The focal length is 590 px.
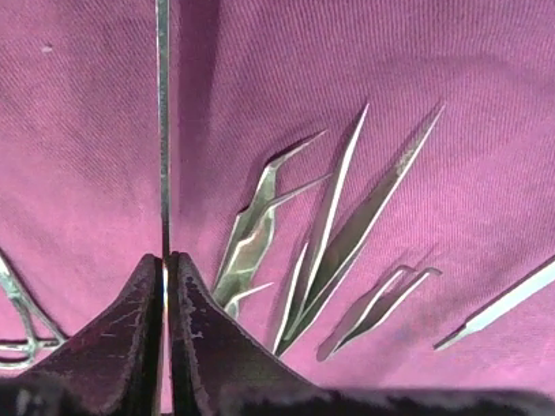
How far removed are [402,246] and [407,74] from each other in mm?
78

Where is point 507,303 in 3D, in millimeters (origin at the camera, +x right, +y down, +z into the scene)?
(85, 35, 238)

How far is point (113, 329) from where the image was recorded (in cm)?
9.1

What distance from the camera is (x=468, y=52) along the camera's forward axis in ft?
0.379

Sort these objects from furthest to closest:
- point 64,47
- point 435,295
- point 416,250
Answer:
point 435,295, point 416,250, point 64,47

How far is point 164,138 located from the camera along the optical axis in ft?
0.411

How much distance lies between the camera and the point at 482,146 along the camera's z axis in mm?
143

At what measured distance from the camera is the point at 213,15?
98 millimetres

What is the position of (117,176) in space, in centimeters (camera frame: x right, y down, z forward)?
(-3.8, -0.7, 13.6)

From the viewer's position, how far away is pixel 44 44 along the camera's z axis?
98 millimetres

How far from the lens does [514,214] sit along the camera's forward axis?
6.90 inches

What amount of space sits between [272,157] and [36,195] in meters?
0.059

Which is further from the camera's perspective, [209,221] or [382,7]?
[209,221]

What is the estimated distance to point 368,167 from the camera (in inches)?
5.69

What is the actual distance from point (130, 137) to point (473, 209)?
9.7 centimetres

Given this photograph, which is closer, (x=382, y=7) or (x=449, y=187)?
(x=382, y=7)

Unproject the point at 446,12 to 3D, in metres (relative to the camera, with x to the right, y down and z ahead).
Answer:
(0.029, -0.034, 0.106)

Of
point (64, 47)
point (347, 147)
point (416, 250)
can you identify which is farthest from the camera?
point (416, 250)

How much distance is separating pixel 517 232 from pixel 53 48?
144 mm

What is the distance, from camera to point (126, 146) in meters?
0.126

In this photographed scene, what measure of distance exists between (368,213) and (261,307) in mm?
70

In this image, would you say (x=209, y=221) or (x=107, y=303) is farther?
(x=107, y=303)

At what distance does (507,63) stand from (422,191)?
46 mm
